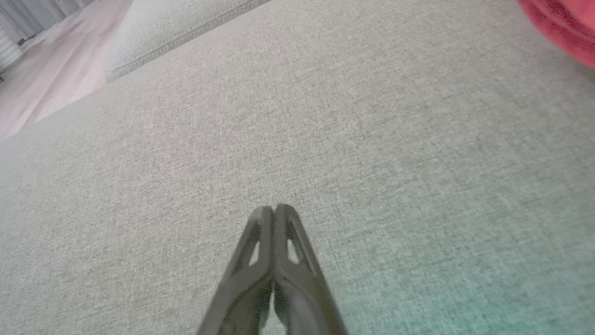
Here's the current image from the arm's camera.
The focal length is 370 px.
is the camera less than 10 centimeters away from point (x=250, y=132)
no
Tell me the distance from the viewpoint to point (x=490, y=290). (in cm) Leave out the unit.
11.1
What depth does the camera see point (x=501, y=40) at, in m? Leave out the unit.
0.180
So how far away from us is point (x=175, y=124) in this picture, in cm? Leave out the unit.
22.9
